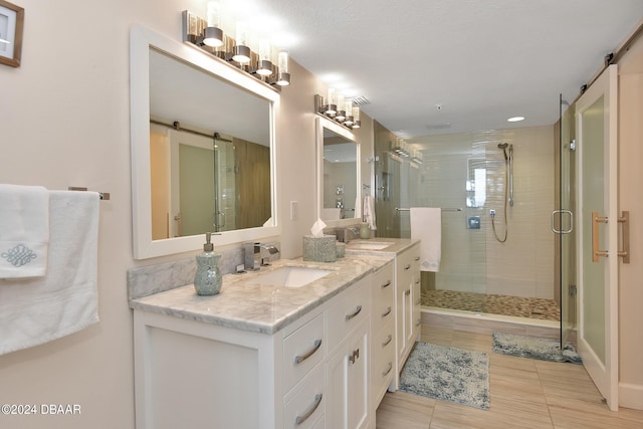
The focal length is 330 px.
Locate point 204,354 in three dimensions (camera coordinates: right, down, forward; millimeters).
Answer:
(-357, 426, 1013)

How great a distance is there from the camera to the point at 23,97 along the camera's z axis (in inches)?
33.8

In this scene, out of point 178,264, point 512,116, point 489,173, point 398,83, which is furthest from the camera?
point 489,173

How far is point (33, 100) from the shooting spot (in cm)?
88

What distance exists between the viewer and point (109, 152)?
1.06 meters

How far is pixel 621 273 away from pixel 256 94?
2381 mm

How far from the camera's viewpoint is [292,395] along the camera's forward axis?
98 cm

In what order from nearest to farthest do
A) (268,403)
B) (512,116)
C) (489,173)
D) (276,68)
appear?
1. (268,403)
2. (276,68)
3. (512,116)
4. (489,173)

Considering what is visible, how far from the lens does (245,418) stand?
0.95 metres

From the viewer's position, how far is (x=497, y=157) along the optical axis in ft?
13.3

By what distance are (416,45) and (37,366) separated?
2.15m

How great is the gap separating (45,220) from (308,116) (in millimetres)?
1712

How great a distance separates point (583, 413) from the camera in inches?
77.6

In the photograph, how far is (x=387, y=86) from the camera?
8.36ft

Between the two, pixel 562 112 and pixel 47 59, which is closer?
pixel 47 59

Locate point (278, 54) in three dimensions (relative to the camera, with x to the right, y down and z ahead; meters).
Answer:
(-0.24, -0.89, 1.84)

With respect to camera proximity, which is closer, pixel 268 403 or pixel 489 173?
pixel 268 403

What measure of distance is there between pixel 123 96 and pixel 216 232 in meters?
0.63

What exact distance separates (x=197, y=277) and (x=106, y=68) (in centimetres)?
73

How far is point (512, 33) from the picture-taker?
5.84ft

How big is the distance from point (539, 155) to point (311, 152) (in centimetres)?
318

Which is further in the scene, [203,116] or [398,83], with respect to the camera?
[398,83]

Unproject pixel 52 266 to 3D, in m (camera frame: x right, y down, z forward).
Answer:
(-0.70, 0.14, 0.87)
